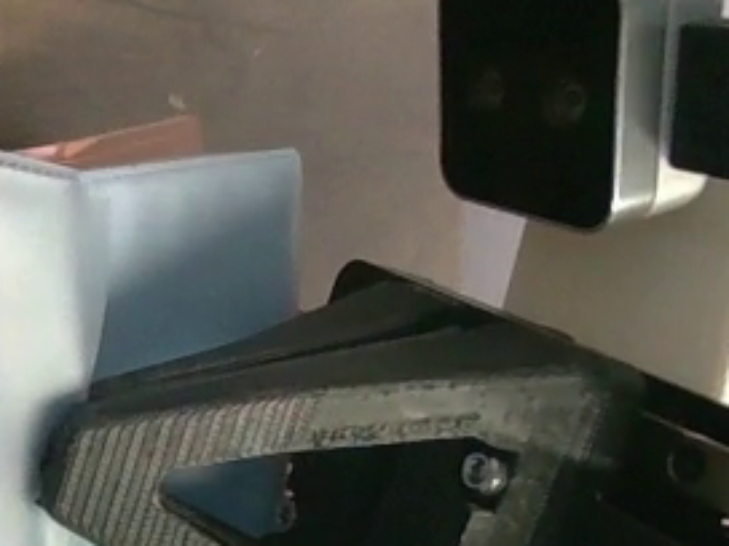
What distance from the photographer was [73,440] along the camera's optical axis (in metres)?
0.132

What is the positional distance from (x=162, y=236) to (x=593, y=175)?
69mm

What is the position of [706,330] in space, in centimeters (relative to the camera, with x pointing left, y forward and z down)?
(-5.5, 18.3, 1.0)

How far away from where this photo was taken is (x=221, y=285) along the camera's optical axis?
0.170m

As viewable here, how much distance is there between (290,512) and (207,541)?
0.125 feet

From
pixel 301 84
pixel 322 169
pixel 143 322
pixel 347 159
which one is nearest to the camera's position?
pixel 143 322

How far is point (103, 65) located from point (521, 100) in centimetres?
8.0

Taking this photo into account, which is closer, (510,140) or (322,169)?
(510,140)

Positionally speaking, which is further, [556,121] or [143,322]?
[556,121]

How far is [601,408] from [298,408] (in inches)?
1.84

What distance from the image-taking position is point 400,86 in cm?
49.7

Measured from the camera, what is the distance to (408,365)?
6.15 inches

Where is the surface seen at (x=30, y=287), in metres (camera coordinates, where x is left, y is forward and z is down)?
(0.042, 0.129, 0.002)

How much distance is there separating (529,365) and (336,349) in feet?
0.094

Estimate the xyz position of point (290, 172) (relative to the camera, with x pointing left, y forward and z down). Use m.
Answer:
(0.013, 0.186, -0.018)

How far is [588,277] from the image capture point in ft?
0.660

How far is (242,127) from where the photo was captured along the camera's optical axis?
0.288m

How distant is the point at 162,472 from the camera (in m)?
0.137

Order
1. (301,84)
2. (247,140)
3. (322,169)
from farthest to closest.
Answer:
(322,169)
(301,84)
(247,140)

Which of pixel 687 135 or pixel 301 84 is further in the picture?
pixel 301 84

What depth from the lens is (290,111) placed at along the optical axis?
0.330m

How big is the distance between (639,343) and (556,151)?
0.038 m

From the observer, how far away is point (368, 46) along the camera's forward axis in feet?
1.416
